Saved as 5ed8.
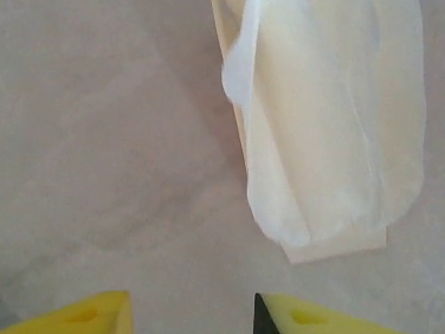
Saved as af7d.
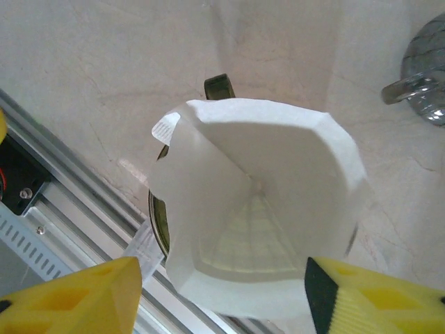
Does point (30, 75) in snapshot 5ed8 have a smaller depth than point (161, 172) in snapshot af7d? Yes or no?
no
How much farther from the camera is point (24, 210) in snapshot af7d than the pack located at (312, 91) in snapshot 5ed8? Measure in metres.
0.202m
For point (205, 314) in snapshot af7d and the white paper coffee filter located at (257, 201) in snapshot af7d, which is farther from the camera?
point (205, 314) in snapshot af7d
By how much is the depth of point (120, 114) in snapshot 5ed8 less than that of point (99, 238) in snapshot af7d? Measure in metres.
0.096m
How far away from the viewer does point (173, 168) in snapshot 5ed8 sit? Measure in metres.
0.237m
